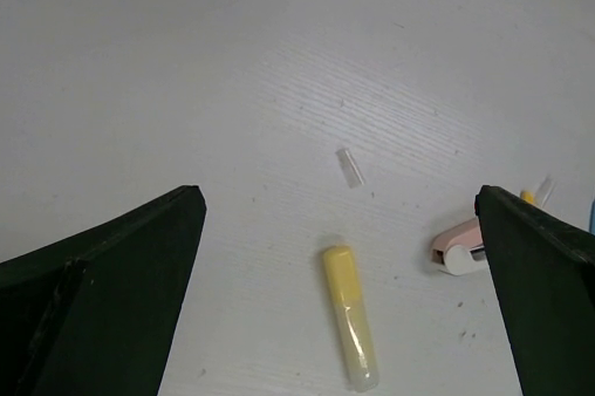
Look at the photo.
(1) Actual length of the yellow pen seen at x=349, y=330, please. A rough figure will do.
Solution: 5 in
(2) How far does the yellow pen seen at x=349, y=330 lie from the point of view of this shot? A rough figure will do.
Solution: 14 in
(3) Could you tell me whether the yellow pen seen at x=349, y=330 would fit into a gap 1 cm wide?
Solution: No
